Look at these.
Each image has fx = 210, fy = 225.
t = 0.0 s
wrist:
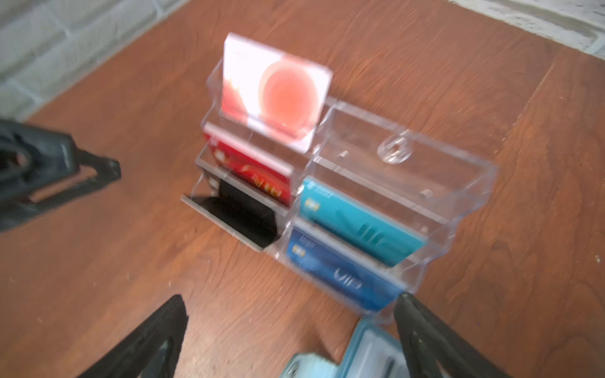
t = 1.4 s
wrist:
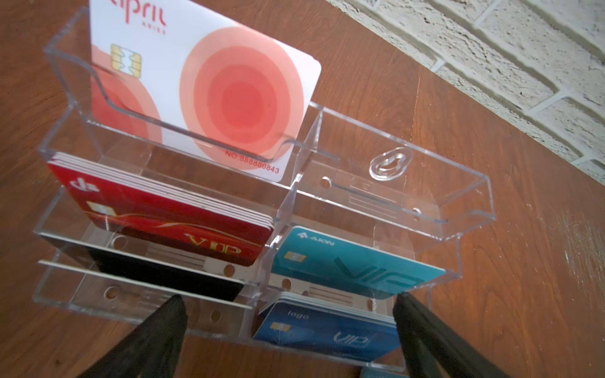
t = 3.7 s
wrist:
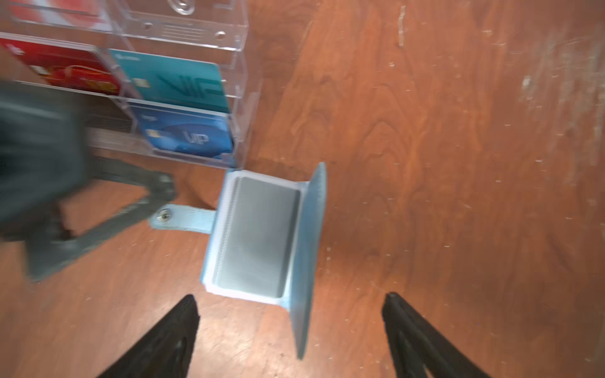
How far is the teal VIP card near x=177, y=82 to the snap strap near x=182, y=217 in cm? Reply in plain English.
The teal VIP card near x=177, y=82 and the snap strap near x=182, y=217 are 11.0 centimetres apart.
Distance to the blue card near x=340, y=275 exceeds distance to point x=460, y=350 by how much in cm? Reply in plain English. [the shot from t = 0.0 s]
Seen from the camera, the blue card near x=340, y=275 lies further off than point x=460, y=350 by about 10.5 centimetres.
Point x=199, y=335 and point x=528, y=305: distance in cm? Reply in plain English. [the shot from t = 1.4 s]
The distance of point x=199, y=335 from point x=528, y=305 is about 31.7 centimetres.
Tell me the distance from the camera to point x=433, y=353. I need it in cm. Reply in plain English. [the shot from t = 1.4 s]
The estimated depth of point x=433, y=353 from the camera is 7.2 centimetres.
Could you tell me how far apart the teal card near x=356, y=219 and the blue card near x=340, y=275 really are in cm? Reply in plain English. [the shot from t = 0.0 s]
Measured point to point, the teal card near x=356, y=219 and the blue card near x=340, y=275 are 4.7 centimetres apart.
